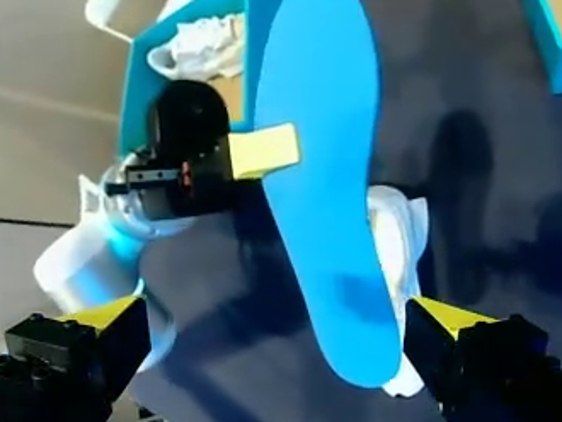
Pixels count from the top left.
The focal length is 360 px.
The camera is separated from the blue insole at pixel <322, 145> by 7.2 in.
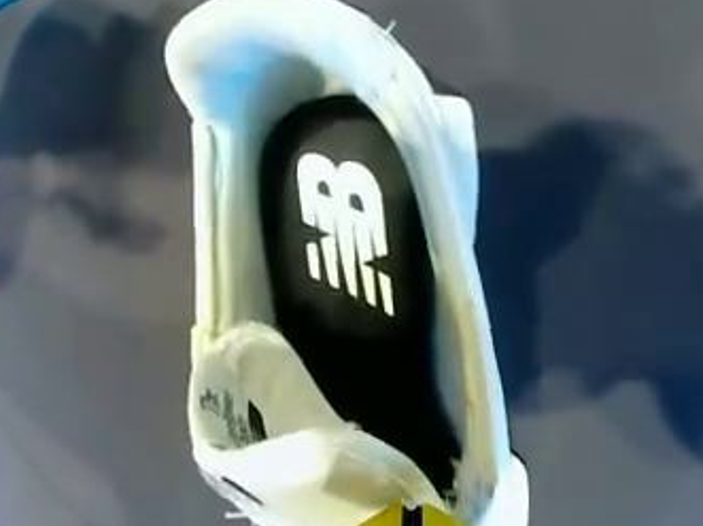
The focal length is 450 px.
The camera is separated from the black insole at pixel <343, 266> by 6.2 in.
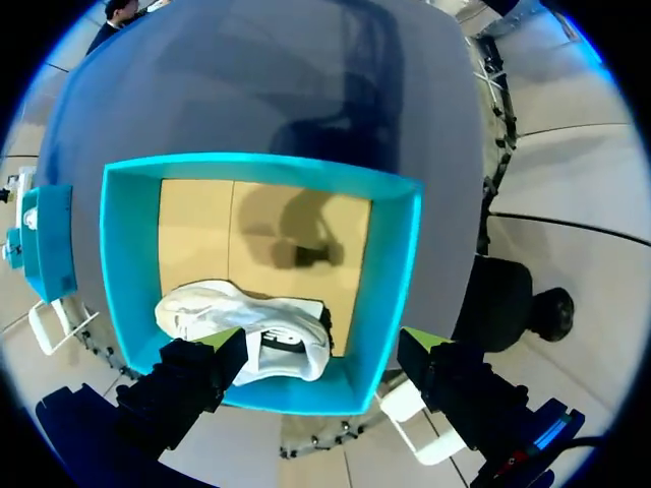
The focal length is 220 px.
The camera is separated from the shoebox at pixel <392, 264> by 9.0 in.
